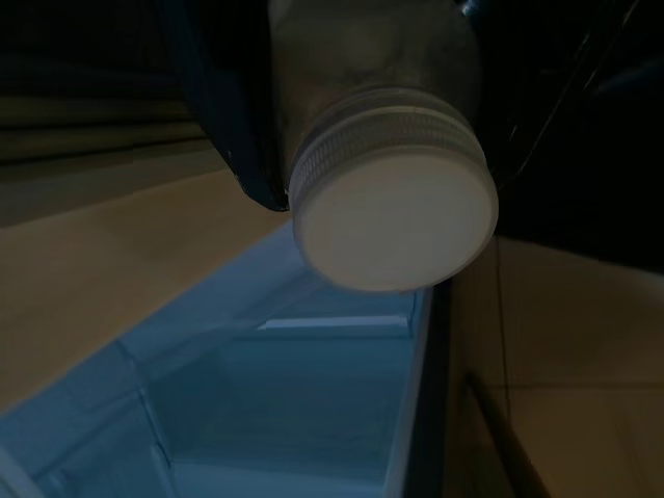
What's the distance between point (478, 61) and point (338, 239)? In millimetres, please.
about 39 mm
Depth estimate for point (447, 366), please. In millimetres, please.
about 342 mm
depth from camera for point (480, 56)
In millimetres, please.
about 70 mm
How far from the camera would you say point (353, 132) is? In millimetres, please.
about 62 mm
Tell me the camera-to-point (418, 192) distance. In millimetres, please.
about 62 mm
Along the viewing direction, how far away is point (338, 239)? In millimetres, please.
about 67 mm
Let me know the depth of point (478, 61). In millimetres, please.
about 70 mm
